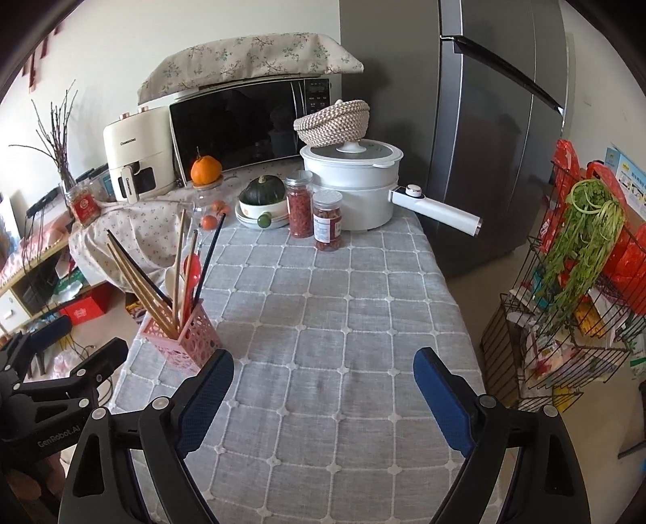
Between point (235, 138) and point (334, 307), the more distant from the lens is point (235, 138).
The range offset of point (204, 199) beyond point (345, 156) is 0.09 m.
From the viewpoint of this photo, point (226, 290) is 0.45 m away.
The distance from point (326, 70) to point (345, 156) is 0.30 m.
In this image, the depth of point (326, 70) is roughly 0.48 m.
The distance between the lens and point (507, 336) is 0.47 m.
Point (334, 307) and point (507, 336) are 0.43 m apart.
